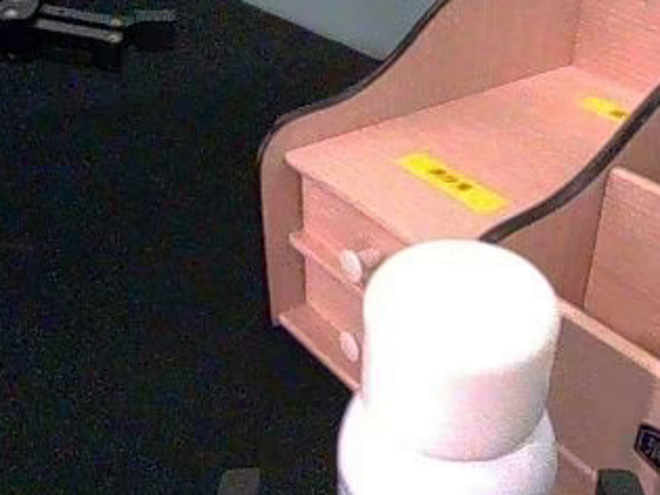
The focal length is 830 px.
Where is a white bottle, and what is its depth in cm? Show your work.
Location: (445, 452)
Edge pixels: (338, 454), (553, 460)
Span in pixels = sqrt((553 - 338)^2 + (460 - 454)^2) = 215 px
Physical span: about 4.1 cm
Depth = focal length * physical span / span in pixels = 830 * 4.1 / 215 = 15.8 cm
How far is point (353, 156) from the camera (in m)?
0.33
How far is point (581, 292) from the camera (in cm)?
30.0
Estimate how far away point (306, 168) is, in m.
0.32
